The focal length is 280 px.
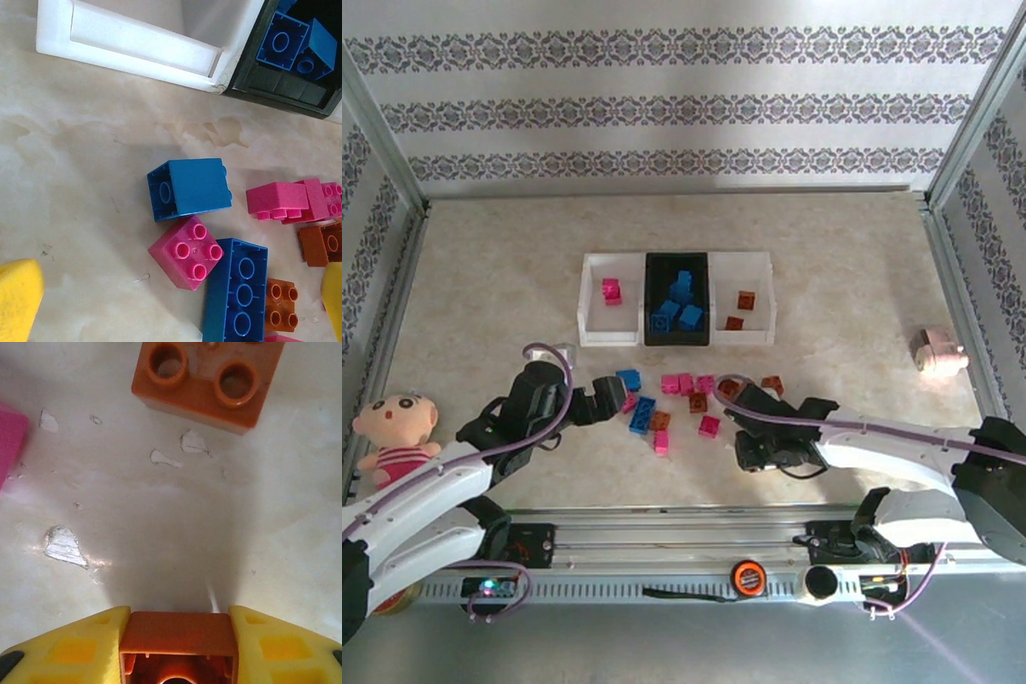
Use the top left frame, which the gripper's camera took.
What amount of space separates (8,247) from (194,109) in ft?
0.501

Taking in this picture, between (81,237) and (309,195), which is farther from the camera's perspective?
(309,195)

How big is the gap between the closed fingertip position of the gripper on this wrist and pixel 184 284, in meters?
0.074

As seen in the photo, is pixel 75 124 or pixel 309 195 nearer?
pixel 75 124

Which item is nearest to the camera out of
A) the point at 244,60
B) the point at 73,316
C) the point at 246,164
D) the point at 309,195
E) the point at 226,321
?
the point at 73,316

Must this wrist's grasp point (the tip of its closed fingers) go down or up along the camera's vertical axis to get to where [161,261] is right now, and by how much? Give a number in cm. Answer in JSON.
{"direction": "down", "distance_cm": 1.9}

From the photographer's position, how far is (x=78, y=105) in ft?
0.574

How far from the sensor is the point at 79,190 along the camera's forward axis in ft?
0.531

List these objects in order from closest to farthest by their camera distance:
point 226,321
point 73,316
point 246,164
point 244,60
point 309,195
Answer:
point 73,316, point 226,321, point 244,60, point 309,195, point 246,164

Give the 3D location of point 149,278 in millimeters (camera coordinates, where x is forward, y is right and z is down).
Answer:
(166, -13, 64)

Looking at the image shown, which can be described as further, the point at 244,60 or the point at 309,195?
the point at 309,195

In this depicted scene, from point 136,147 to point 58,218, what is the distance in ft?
0.216

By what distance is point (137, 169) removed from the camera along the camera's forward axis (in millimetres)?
182

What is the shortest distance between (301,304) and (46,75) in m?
0.246

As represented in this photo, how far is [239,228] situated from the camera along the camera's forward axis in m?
0.208

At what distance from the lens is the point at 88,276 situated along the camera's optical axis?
0.496ft

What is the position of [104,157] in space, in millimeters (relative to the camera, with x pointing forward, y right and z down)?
(174, -41, -8)

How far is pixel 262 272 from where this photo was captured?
0.179 metres

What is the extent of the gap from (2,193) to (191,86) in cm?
12.9

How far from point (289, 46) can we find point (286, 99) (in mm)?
41

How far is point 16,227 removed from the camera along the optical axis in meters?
0.142

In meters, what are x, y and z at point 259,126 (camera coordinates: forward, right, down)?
(0.249, 0.080, -0.040)

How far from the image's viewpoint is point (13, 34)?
0.553ft

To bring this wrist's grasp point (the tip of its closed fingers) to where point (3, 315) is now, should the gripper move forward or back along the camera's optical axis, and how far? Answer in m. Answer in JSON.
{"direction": "back", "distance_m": 0.017}

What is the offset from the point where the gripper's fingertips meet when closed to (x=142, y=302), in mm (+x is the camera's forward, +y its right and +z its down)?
(67, -20, 41)

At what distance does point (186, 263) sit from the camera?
0.520 ft

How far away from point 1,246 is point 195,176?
10.5 centimetres
